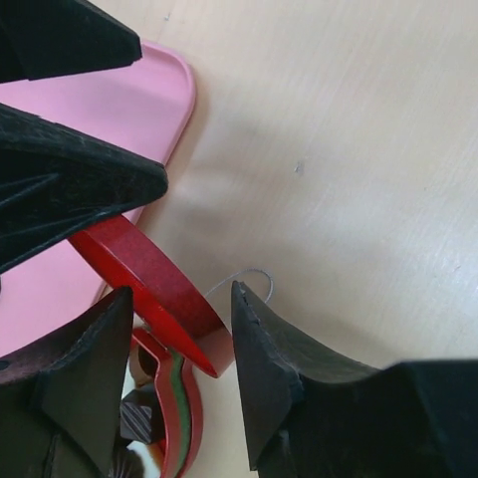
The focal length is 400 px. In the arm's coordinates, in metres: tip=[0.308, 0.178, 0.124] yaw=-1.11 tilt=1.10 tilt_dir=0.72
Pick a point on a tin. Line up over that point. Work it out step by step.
Tin: at (185, 418)
Where the gripper would land: (181, 292)
Gap right in the image ≈ -0.045 m
Gap up in the image ≈ -0.071 m
Image right, in the arm's axes = (cos(yaw), sin(yaw)) = (cos(-1.11), sin(-1.11)) = (0.445, -0.896)
Image up, in the arm's axes = (-sin(yaw), cos(yaw)) = (0.896, 0.445)
Move = gap right × image right + gap up × image up = -0.045 × (0.445, -0.896) + (-0.071) × (0.896, 0.445) = (-0.084, 0.009) m
Target = tip + move = (0.308, 0.178) + (-0.084, 0.009) = (0.224, 0.187) m
Distance to move = √((-0.084)² + 0.009²) = 0.084 m
Lined up before moving (within 0.02 m)? 0.084 ≥ 0.02, so no
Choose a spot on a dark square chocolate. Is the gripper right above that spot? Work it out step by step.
Dark square chocolate: at (138, 418)
Where the gripper would land: (181, 292)
Gap right in the image ≈ -0.068 m
Gap up in the image ≈ -0.070 m
Image right, in the arm's axes = (cos(yaw), sin(yaw)) = (cos(-1.11), sin(-1.11)) = (0.445, -0.896)
Image up, in the arm's axes = (-sin(yaw), cos(yaw)) = (0.896, 0.445)
Move = gap right × image right + gap up × image up = -0.068 × (0.445, -0.896) + (-0.070) × (0.896, 0.445) = (-0.093, 0.030) m
Target = tip + move = (0.308, 0.178) + (-0.093, 0.030) = (0.215, 0.208) m
Distance to move = √((-0.093)² + 0.030²) = 0.098 m
Lined up (within 0.02 m)? 0.098 ≥ 0.02, so no
